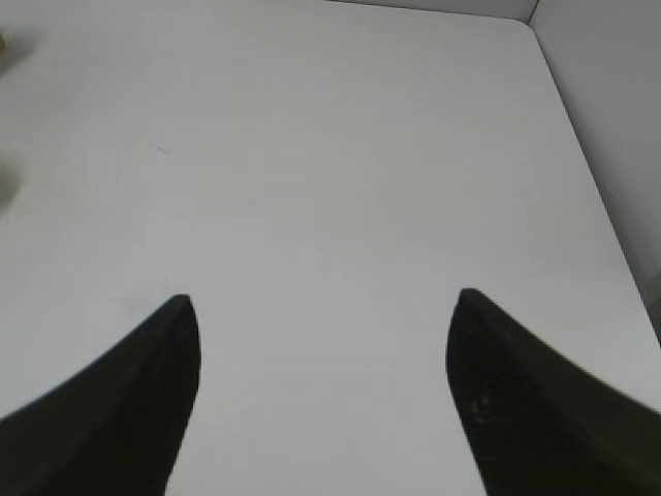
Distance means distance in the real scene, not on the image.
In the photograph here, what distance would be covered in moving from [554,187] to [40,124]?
458mm

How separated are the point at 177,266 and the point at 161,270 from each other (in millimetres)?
11

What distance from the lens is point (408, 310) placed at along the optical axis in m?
0.37

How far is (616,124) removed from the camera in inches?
18.06

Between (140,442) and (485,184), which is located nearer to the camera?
(140,442)

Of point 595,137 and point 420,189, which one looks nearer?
point 420,189

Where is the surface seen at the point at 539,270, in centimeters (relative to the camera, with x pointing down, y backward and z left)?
(3.2, -40.0, -16.2)

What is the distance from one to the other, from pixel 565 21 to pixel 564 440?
56.7 centimetres

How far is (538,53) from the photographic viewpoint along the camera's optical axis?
564mm

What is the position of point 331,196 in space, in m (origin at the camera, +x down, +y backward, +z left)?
(-0.027, -0.428, 0.001)

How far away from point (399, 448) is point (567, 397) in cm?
26.3

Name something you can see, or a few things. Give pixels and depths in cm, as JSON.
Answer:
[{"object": "wall", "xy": [604, 125], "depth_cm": 47.3}]

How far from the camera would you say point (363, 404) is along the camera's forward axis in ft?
1.08

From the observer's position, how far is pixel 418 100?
19.91 inches

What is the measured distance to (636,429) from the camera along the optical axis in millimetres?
69

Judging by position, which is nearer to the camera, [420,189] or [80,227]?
[80,227]

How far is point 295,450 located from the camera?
311mm

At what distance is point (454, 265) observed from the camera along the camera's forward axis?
0.40m
